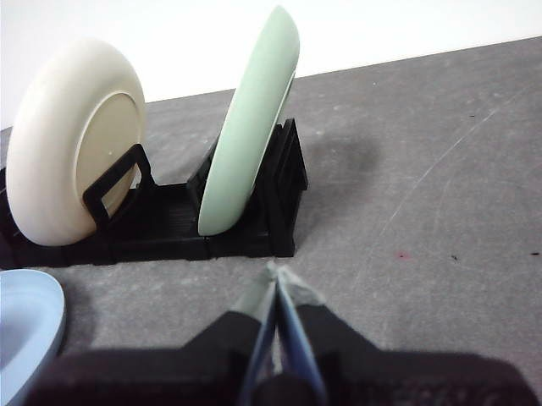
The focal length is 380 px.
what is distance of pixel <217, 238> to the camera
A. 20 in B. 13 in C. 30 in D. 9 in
B
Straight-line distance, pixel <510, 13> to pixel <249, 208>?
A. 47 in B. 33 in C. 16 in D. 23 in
D
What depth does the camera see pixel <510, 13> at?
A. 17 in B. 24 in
B
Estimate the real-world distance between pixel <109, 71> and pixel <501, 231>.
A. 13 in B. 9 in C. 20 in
A
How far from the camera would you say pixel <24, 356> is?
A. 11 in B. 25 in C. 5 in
A
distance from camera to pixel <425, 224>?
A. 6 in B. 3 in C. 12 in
C
